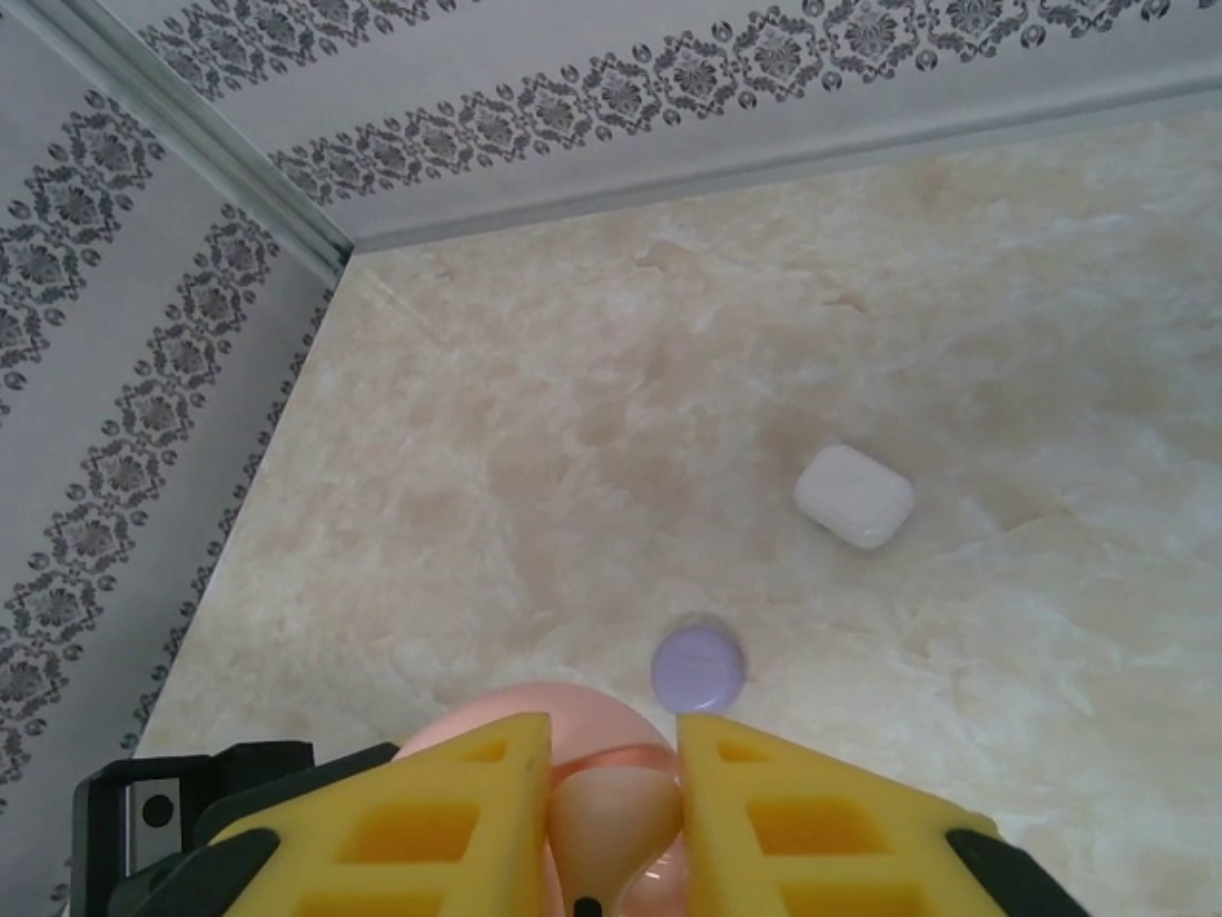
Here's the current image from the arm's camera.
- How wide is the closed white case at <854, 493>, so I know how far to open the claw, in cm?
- roughly 5.8cm
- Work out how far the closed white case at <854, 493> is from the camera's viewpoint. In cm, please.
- roughly 39.7cm
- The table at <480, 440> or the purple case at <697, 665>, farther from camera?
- the table
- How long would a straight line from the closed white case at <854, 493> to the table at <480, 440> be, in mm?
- roughly 286mm
